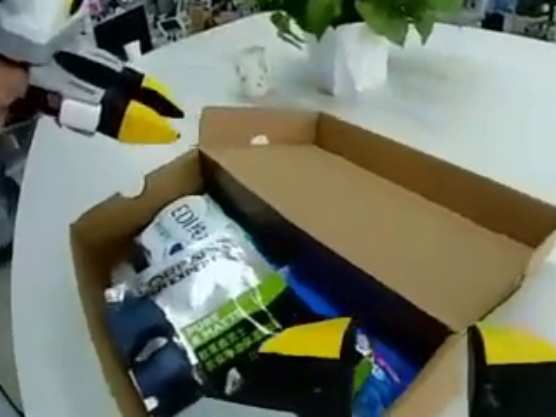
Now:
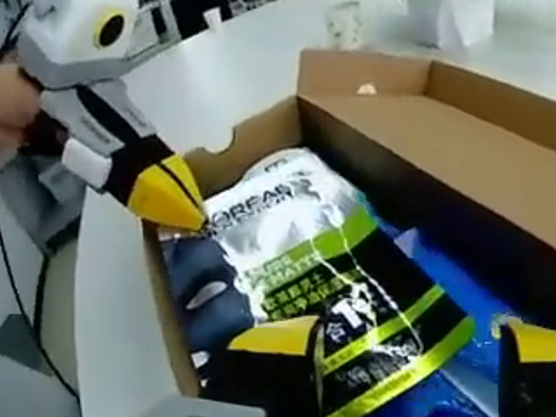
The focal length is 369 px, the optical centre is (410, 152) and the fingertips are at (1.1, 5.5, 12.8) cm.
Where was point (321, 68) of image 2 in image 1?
[219, 123]
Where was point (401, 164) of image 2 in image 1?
[275, 213]
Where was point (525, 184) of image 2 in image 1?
[377, 227]
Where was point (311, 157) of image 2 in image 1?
[209, 204]
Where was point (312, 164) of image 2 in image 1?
[210, 210]
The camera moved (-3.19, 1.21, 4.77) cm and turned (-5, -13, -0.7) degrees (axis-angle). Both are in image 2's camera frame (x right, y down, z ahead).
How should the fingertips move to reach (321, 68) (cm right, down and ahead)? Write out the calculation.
Match in image 1: (219, 123)
Lens distortion: noticeable, but triangulation still works here
With the camera's turn undone = (219, 123) rotated by (5, 13, 0.7) degrees = (315, 92)
Disparity in y = 92 − 68 = 24 px
Pixels from centre = 92 − 152 = -60 px
Depth = (focal length × move down − pixels from centre × move ahead) / disparity = (369 × 1.21 − (-60) × 4.77) / 24 = (446.49 − (-286.2)) / 24 = 732.69 / 24 = 30.5 cm
Right of the camera ≈ -7.6 cm
Down from the camera ≈ -7.2 cm
From the fingertips = (right, down, depth) − fingertips = (-7.6, -7.2, 30.5) − (1.1, 5.5, 12.8) = (-8.7, -12.7, 17.7) cm
Would closing now pinch that exact spot? no
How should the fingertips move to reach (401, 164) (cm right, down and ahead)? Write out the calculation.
Match in image 1: (275, 213)
Lens distortion: too large to triangulate
Estimated depth ≈ 20.5 cm
Right of the camera = (x − centre x) × depth / focal length = (401 − 410) × 20.5 / 369 = -0.5 cm
Down from the camera = (y − centre y) × depth / focal length = (164 − 152) × 20.5 / 369 = 0.7 cm
From the fingertips = (right, down, depth) − fingertips = (-0.5, 0.7, 20.5) − (1.1, 5.5, 12.8) = (-1.6, -4.8, 7.7) cm
Would closing now pinch that exact spot? no
